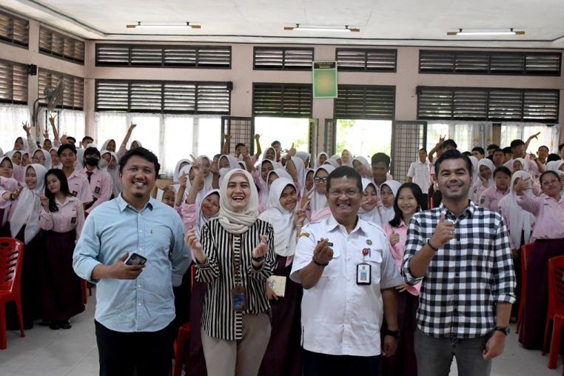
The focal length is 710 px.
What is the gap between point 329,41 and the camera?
55.7 feet

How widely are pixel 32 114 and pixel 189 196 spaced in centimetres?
944

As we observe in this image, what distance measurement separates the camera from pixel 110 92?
1800 cm

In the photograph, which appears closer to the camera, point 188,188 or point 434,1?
point 188,188

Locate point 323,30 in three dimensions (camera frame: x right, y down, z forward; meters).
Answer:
(0.92, -3.45, 15.55)

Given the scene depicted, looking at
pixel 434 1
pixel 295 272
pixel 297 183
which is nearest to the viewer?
pixel 295 272

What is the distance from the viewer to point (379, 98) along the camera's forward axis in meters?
17.5

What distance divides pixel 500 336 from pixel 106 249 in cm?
176

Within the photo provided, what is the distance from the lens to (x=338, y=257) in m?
3.03

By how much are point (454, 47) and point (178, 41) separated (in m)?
6.71

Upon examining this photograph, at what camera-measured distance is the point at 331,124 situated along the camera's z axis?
17404mm

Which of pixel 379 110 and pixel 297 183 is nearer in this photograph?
pixel 297 183

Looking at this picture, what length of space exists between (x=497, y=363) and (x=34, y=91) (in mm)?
11592

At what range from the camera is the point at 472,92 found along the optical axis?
17115 millimetres

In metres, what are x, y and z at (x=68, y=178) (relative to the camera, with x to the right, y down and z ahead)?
(-2.59, -0.11, 8.57)

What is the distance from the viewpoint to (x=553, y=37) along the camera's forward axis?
15501mm

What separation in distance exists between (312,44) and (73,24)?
18.6ft

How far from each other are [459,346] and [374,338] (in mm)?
403

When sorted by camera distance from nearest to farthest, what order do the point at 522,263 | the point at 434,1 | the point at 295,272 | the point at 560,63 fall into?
1. the point at 295,272
2. the point at 522,263
3. the point at 434,1
4. the point at 560,63

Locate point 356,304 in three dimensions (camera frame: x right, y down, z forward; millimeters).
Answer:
(315, 495, 3006)

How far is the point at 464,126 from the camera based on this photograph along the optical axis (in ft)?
55.7

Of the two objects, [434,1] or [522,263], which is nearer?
[522,263]

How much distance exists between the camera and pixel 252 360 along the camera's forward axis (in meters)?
3.48
